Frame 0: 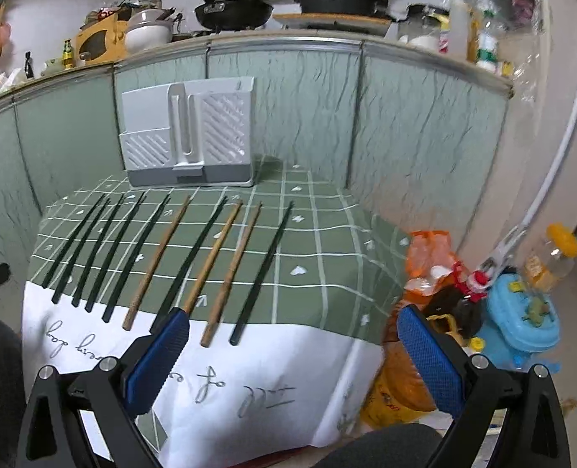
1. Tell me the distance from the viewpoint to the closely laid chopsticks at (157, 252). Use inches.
11.0 in
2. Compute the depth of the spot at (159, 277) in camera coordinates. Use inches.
10.0 in
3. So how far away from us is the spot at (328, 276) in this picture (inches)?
10.6 in
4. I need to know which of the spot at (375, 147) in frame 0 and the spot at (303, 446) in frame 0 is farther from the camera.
the spot at (375, 147) in frame 0
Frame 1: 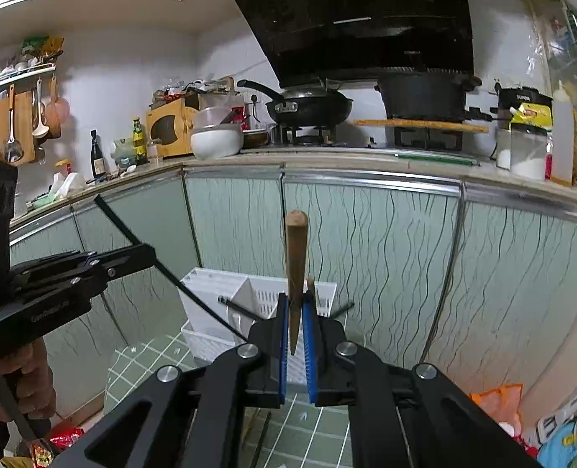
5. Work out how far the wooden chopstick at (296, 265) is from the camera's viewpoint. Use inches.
3.8 in
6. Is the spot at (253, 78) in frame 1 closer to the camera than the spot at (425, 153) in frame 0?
nope
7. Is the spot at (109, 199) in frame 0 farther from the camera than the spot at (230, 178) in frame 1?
nope
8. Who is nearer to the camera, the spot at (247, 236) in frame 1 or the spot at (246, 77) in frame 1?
the spot at (247, 236) in frame 1
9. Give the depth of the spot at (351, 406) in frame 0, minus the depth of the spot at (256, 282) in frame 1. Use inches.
-4.5 in
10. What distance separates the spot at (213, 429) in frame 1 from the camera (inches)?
1.8 in
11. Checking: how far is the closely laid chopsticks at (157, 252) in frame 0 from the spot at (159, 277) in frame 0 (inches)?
1.5 in
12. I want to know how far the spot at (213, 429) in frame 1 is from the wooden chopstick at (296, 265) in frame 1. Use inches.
2.5 in
